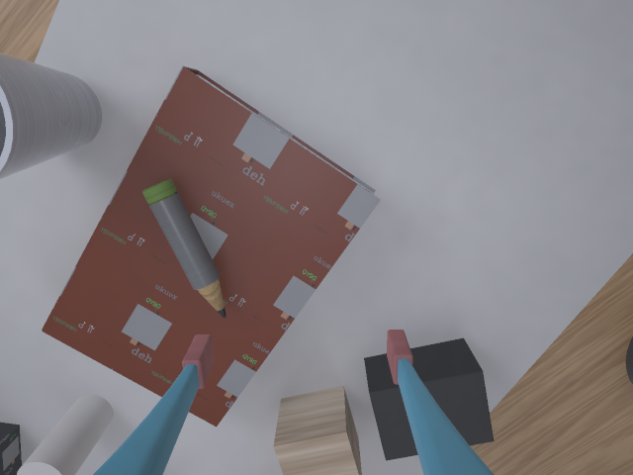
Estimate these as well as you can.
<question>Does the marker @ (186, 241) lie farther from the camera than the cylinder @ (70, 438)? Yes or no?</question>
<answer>No</answer>
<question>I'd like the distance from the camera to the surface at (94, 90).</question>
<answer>About 27.3 centimetres</answer>
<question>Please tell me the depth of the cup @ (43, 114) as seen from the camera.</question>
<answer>About 20.9 centimetres</answer>
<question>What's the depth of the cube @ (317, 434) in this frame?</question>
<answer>About 28.8 centimetres</answer>
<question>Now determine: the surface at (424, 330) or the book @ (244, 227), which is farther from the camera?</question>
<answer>The surface at (424, 330)</answer>
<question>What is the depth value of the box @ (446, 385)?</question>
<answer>About 28.0 centimetres</answer>
